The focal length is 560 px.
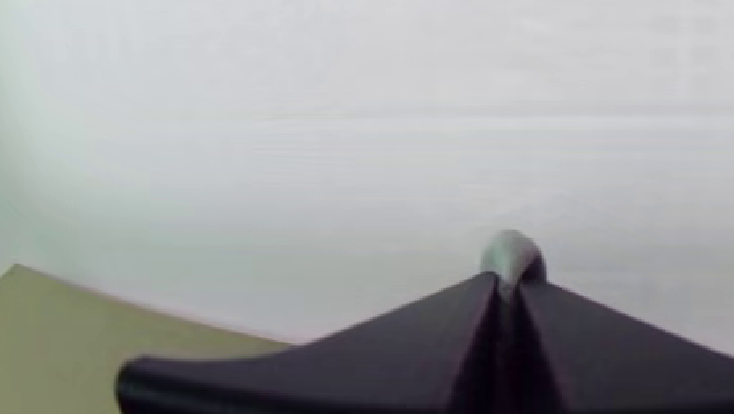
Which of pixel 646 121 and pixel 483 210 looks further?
pixel 483 210

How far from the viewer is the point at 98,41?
0.517 meters

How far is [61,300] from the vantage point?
72.5 cm

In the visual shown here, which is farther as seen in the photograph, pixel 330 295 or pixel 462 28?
pixel 330 295

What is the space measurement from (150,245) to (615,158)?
52.5cm

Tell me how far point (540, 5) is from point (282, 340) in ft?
1.493

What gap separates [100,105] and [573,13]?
0.494 m

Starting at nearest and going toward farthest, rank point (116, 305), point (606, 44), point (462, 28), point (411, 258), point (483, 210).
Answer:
point (606, 44) → point (462, 28) → point (483, 210) → point (411, 258) → point (116, 305)

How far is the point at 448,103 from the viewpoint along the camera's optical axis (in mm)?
408

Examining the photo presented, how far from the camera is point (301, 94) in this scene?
45.3 centimetres

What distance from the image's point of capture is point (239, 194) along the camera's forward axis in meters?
0.537

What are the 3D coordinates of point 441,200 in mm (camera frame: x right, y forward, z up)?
(62, 454, 5)

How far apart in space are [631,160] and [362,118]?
213 mm

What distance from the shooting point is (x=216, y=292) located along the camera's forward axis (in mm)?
629

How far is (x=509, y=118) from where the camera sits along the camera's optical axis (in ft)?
1.300

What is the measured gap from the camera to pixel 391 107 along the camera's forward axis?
0.428 meters

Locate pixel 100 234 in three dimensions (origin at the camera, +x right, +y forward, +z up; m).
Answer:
(-0.358, 0.676, -0.044)

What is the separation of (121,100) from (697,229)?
22.18 inches

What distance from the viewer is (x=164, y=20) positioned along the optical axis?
471 millimetres

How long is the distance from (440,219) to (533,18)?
0.187m

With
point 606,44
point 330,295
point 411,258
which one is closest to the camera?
point 606,44

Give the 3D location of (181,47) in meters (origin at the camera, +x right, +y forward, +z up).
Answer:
(-0.178, 0.478, 0.139)
